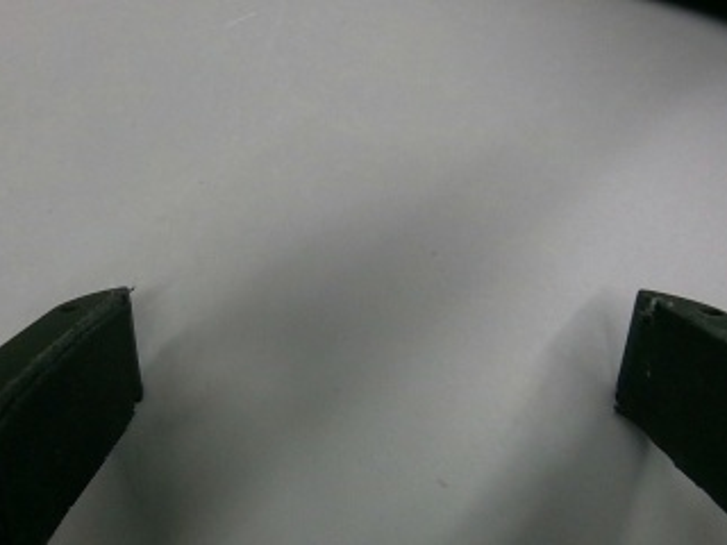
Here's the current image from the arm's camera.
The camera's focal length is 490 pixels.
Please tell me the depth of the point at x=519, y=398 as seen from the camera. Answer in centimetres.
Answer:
10.6
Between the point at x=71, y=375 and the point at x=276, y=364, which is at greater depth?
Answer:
point at x=276, y=364
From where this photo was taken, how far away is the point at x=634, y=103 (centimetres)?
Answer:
14.0
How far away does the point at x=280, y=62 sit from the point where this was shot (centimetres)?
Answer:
14.1
